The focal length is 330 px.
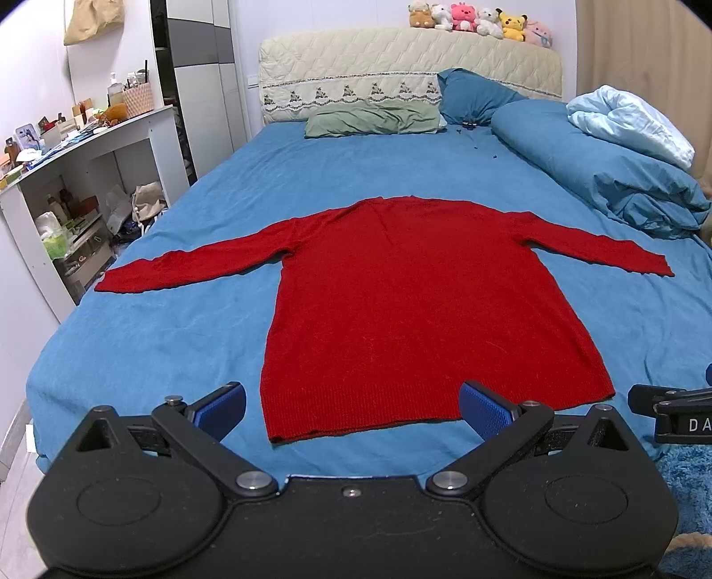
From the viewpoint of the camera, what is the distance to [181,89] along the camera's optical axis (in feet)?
3.312

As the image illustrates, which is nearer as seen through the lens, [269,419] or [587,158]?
[269,419]

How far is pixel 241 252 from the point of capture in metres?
0.572

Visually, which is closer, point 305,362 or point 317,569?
point 317,569

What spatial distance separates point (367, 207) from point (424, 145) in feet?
2.096

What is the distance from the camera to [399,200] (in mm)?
709

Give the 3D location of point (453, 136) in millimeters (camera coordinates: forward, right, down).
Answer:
(1258, 441, -750)

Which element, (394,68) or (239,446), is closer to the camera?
(239,446)

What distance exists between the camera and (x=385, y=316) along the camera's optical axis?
43.5cm

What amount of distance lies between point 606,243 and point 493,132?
0.995 metres

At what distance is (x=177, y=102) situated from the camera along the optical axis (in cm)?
101.0

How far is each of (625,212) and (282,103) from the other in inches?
67.49

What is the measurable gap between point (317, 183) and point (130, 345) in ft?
2.062

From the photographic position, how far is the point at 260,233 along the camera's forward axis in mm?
627

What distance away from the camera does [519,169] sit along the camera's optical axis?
902mm

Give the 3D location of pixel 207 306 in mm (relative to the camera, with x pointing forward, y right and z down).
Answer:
(465, -221, -1)

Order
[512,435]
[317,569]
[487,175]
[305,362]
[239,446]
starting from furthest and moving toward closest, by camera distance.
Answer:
[487,175] > [305,362] > [239,446] > [512,435] > [317,569]

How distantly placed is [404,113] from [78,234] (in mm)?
1403

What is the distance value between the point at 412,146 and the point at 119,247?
1188mm

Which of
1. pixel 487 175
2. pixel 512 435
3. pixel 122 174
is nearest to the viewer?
pixel 512 435

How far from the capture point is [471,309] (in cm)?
43.6

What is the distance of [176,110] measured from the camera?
1.016 m

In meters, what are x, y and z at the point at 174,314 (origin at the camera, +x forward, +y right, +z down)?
(0.452, -0.274, 0.011)
